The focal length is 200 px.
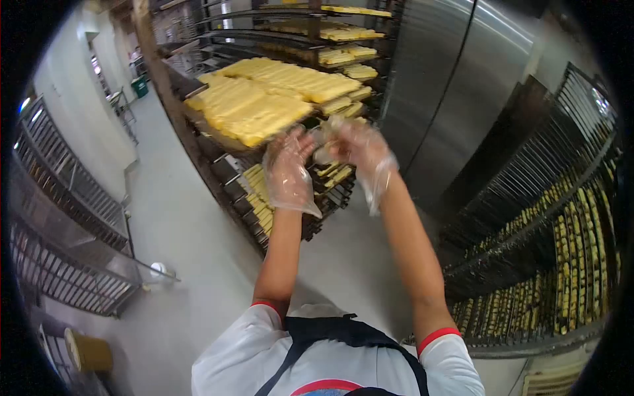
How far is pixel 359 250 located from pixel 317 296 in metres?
0.781

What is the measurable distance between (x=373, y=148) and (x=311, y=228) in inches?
42.50

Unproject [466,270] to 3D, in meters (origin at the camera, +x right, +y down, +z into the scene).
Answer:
(0.945, 0.416, 0.993)

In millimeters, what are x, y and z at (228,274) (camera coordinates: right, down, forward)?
(-800, 618, 1614)

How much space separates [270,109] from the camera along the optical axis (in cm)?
32.4

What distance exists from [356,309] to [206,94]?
1905mm

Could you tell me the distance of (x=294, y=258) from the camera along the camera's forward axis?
396 mm

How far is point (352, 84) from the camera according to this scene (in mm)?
393

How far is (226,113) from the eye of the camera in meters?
0.326

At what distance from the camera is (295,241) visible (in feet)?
1.234

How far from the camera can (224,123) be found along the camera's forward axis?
311mm

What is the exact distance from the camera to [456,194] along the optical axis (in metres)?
1.368

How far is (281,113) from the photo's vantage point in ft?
1.041

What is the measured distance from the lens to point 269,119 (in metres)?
0.308

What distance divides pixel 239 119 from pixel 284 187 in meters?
0.147

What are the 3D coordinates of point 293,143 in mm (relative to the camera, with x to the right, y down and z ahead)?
(-42, -105, 338)
